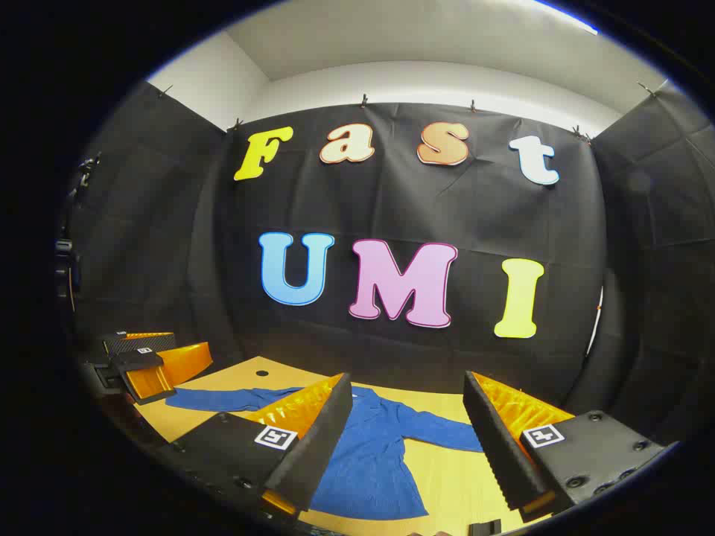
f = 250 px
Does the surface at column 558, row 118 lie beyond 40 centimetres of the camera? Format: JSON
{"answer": true}

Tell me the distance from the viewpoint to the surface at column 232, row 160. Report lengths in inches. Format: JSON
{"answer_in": 41.5}

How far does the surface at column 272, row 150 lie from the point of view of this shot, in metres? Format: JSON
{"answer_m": 0.983}

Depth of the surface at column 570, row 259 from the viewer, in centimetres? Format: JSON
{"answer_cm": 60.5}

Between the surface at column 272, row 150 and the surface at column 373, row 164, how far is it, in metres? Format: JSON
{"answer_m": 0.543}

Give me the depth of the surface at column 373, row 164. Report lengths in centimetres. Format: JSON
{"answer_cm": 84.2}

